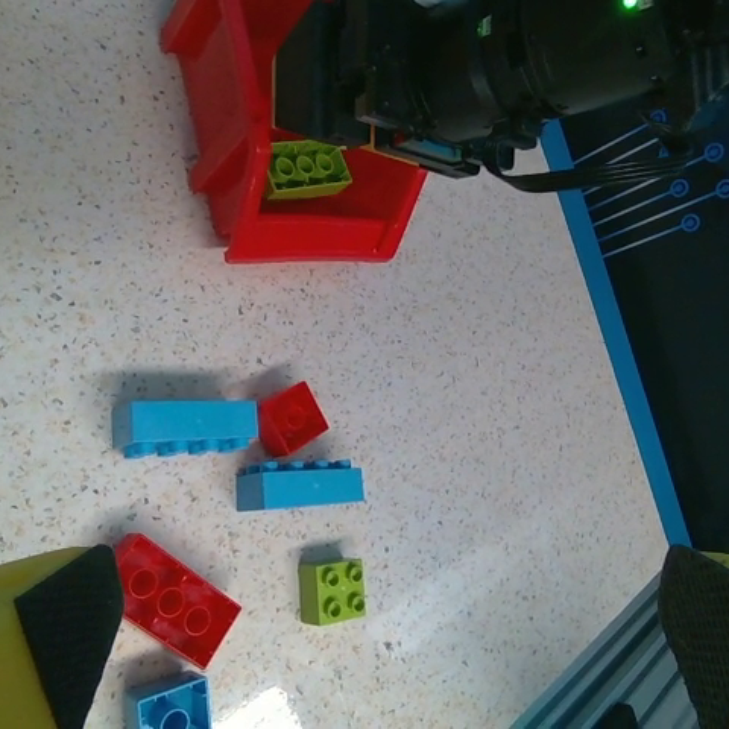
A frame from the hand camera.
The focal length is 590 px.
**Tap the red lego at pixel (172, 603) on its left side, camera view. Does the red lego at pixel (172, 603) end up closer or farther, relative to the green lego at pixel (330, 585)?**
closer

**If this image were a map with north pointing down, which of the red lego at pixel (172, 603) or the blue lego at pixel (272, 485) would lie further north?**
the red lego

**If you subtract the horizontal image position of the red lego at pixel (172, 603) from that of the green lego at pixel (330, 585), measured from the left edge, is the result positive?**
yes

